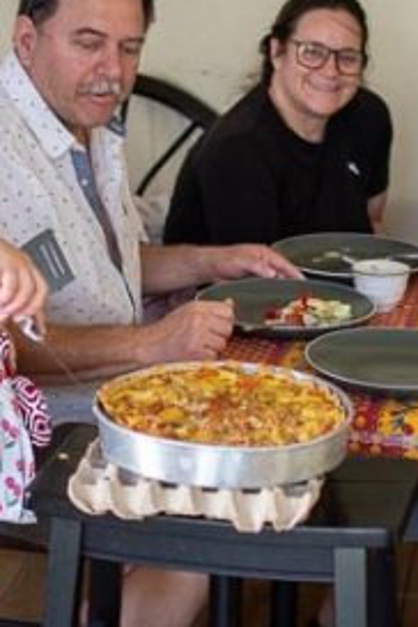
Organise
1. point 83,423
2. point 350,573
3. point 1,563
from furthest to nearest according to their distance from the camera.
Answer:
point 1,563 > point 83,423 > point 350,573

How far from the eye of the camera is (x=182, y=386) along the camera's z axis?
176cm

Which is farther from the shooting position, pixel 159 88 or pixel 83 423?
pixel 159 88

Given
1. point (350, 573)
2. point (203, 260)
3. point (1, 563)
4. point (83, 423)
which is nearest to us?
point (350, 573)

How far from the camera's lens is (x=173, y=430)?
163 cm

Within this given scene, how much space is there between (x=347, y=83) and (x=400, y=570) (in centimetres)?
97

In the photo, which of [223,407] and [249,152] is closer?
[223,407]

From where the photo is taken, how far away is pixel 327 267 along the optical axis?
8.36ft

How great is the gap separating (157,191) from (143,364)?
144 centimetres

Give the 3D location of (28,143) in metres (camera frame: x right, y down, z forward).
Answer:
(-0.27, -0.25, 2.24)

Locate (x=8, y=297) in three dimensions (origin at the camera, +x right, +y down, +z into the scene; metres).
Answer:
(-0.21, -0.02, 1.61)

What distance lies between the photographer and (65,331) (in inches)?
86.2

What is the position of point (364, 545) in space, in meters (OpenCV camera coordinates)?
(0.16, 0.24, 1.59)

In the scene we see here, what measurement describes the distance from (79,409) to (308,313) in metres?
0.37

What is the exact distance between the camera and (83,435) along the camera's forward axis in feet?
6.09

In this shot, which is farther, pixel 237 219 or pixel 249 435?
pixel 237 219

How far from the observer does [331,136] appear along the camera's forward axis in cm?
293

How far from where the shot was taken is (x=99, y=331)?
2.20m

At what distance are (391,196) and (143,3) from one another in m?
1.32

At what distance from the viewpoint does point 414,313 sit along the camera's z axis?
2.33 m

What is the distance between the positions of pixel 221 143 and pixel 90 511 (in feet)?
4.14

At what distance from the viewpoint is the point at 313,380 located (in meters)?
1.80

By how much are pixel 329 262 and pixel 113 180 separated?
0.41 m
